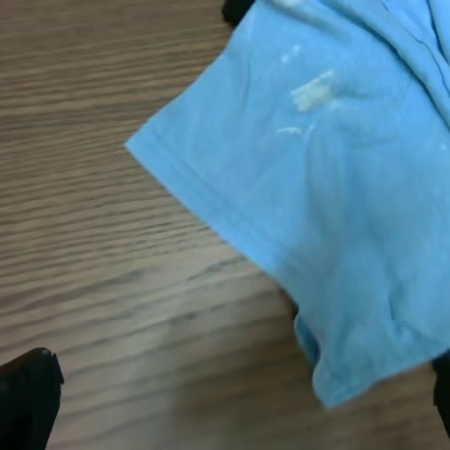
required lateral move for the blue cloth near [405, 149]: Right
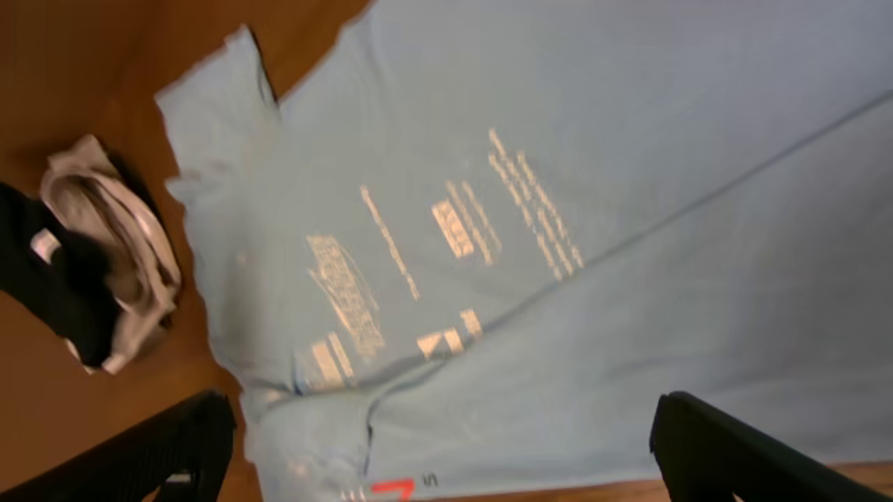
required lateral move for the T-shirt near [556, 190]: Right
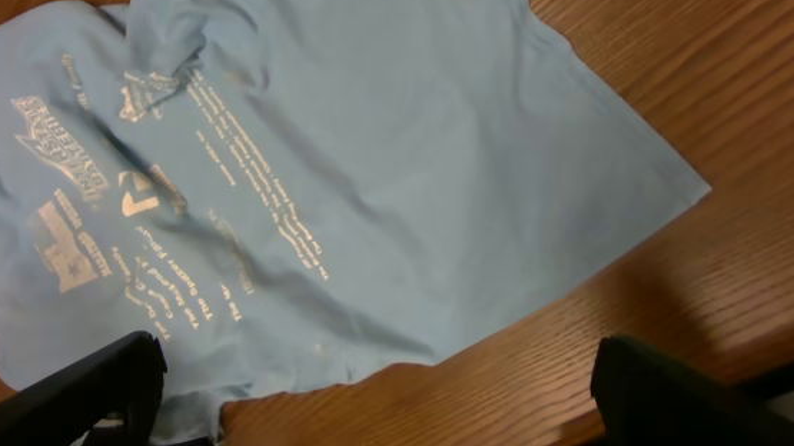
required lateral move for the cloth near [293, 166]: Left
